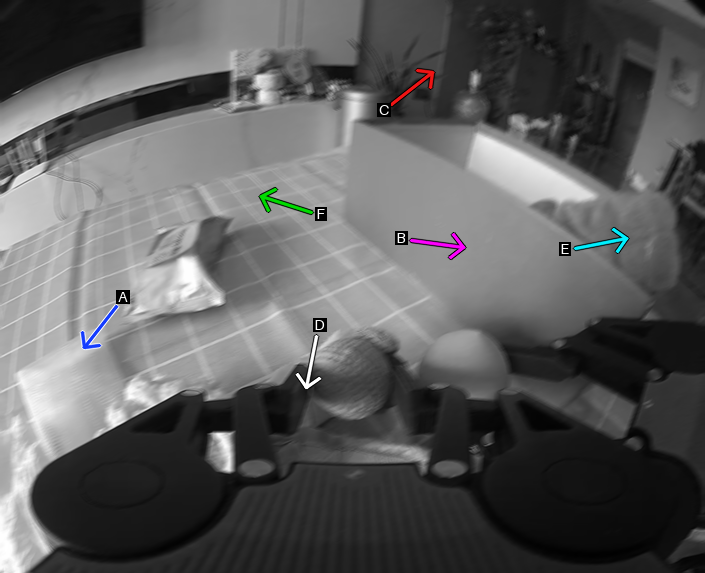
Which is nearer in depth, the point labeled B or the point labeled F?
The point labeled B

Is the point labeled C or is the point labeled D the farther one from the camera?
The point labeled C

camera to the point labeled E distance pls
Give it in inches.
5.4 in

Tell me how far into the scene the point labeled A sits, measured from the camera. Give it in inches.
7.5 in

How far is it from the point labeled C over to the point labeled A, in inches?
99.1 in

